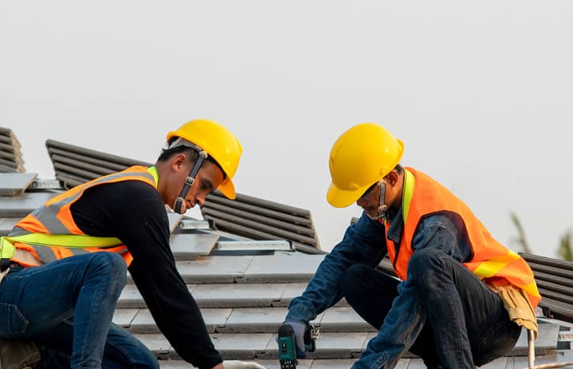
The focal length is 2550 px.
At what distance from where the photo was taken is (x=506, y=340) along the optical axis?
11.6 meters

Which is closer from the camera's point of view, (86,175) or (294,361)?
(294,361)

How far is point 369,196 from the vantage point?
11576mm

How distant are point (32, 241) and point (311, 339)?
1418mm

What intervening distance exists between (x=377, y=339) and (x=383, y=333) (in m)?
0.07

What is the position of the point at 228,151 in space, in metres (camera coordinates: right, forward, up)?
(-0.27, 11.88, 0.15)

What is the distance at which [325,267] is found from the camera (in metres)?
12.3

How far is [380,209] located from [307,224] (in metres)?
4.26

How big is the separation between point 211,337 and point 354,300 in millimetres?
1328

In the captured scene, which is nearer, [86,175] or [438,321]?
[438,321]

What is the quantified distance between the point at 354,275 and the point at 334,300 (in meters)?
0.36

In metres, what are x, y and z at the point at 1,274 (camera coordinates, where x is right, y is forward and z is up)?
(-1.29, 11.60, -0.41)

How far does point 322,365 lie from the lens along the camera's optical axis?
1251cm

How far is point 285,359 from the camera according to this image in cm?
1157

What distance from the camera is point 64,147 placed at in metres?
18.1

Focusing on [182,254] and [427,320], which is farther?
[182,254]

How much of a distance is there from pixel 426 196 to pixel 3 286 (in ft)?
6.49

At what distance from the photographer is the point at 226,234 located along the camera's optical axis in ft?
53.4

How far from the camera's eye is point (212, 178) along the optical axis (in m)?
11.9

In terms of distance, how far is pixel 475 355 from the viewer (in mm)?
11626

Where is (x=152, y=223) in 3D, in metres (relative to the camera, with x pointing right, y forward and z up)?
(-0.60, 11.39, -0.18)
